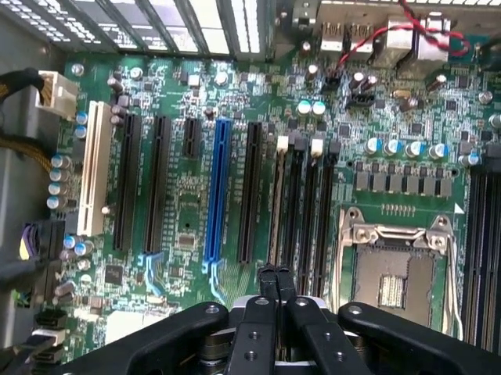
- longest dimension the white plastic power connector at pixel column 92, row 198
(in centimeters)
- 8.5 cm.
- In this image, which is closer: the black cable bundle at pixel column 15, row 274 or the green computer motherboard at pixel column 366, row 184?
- The black cable bundle.
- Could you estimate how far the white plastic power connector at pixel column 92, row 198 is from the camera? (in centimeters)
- 19.4 cm.
